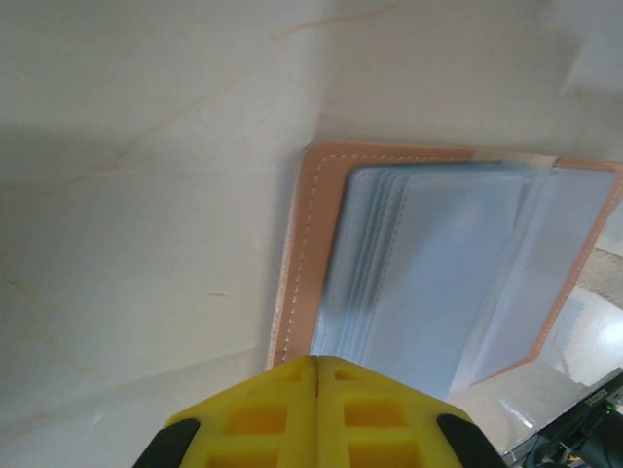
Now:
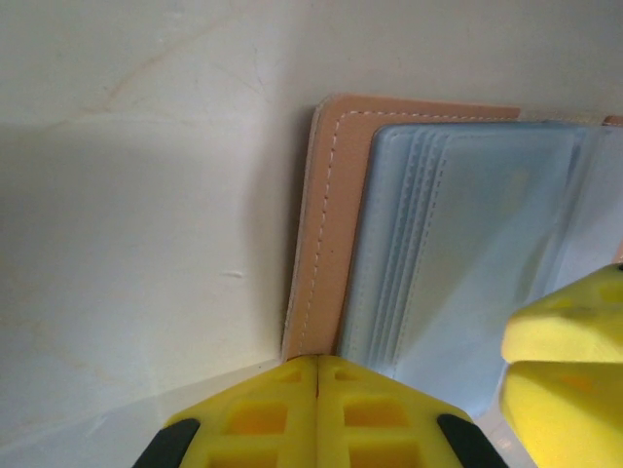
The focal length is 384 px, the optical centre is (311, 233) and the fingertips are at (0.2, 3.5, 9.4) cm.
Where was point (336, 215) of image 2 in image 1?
[315, 239]
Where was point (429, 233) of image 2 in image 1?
[392, 255]
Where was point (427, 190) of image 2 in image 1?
[388, 221]
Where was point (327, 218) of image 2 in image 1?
[308, 242]
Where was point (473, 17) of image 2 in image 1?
[432, 76]
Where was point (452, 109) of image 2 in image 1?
[415, 152]
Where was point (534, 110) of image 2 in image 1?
[490, 151]
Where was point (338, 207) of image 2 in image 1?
[317, 232]
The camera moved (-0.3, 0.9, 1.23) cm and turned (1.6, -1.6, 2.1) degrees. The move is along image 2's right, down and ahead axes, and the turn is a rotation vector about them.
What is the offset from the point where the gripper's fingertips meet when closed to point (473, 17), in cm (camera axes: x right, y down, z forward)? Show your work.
Same point in image 1: (432, 76)
Lens distortion: small
Corrected for the turn = (432, 76) rotated by (-1.6, 1.6, -2.1) degrees = (437, 83)
Disparity in y = 83 − 17 = 66 px
Pixels from centre = 83 − 233 = -150 px
Depth = (focal length × move down − pixels from centre × move ahead) ÷ disparity = (384 × 0.9 − (-150) × 1.23) ÷ 66 = (345.6 − (-184.5)) ÷ 66 = 530.1 ÷ 66 = 8.0 cm
Right of the camera = (x − centre x) × depth ÷ focal length = (473 − 311) × 8.0 ÷ 384 = 3.4 cm
Down from the camera = (y − centre y) × depth ÷ focal length = (17 − 233) × 8.0 ÷ 384 = -4.5 cm
Offset = (right, down, depth) − fingertips = (3.4, -4.5, 8.0) − (0.2, 3.5, 9.4) = (3.2, -8.0, -1.4) cm
Between the fingers? no
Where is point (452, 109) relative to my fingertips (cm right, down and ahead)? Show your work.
Same point in image 1: (415, 152)
Lens distortion: small
Corrected for the turn = (415, 152) rotated by (-1.6, 1.6, -2.1) degrees = (423, 159)
Disparity in y = 159 − 109 = 50 px
Pixels from centre = 159 − 233 = -74 px
Depth = (focal length × move down − pixels from centre × move ahead) ÷ disparity = (384 × 0.9 − (-74) × 1.23) ÷ 50 = (345.6 − (-91.02)) ÷ 50 = 436.62 ÷ 50 = 8.7 cm
Right of the camera = (x − centre x) × depth ÷ focal length = (452 − 311) × 8.7 ÷ 384 = 3.2 cm
Down from the camera = (y − centre y) × depth ÷ focal length = (109 − 233) × 8.7 ÷ 384 = -2.8 cm
Offset = (right, down, depth) − fingertips = (3.2, -2.8, 8.7) − (0.2, 3.5, 9.4) = (3.0, -6.3, -0.7) cm
Between the fingers? no
